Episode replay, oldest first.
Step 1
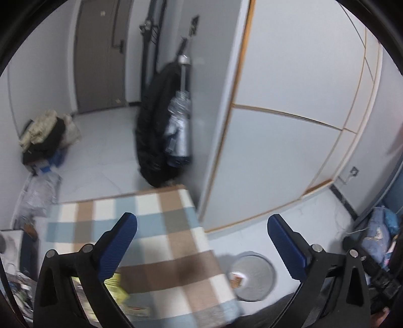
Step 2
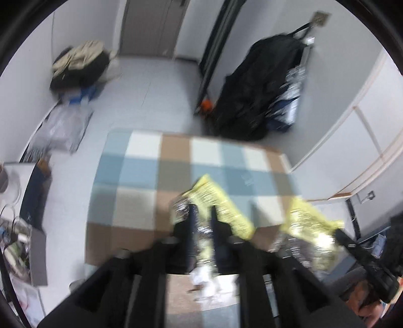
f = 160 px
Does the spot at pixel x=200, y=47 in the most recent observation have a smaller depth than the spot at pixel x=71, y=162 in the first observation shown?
no
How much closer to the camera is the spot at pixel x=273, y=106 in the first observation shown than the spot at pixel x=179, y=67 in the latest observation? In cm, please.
133.3 cm
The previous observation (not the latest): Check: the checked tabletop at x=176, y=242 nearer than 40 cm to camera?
yes
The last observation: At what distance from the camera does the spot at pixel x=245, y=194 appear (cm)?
approximately 28.6 cm
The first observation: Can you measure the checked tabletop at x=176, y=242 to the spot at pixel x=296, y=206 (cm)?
approximately 107.2 cm
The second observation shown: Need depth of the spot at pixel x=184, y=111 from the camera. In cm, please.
approximately 110.2 cm
